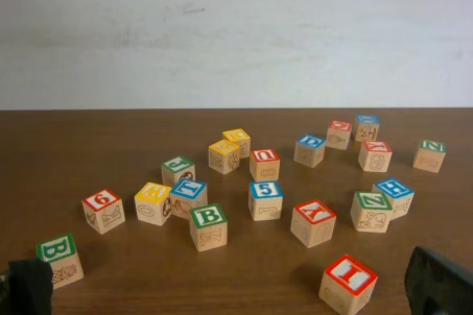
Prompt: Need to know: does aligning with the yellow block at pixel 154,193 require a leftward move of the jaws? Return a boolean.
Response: True

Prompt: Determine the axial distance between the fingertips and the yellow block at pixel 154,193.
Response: 231 millimeters along the approach axis.

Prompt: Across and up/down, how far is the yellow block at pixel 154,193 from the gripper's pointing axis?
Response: Move the gripper 67 millimeters to the left and 122 millimeters down.

